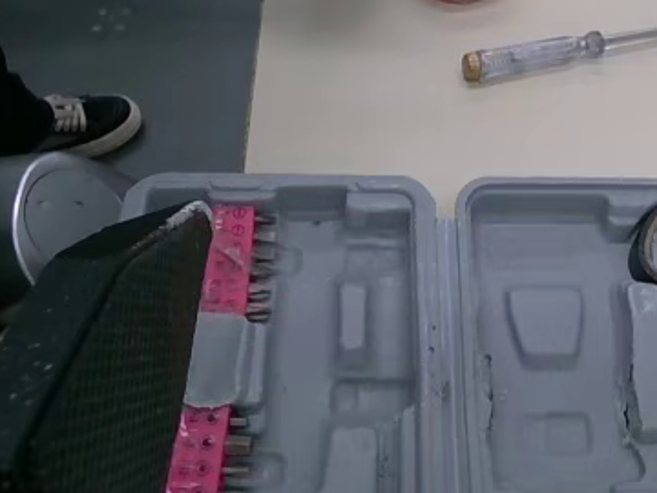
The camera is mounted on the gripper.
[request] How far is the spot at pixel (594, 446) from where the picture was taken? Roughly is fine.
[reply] Approx. 24 cm.
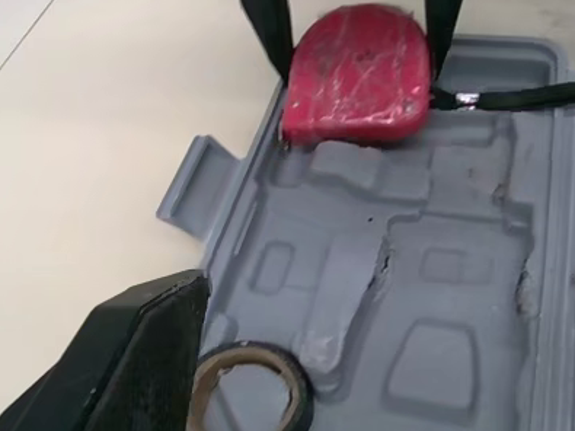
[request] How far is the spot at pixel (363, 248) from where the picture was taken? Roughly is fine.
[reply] Approx. 20 cm.
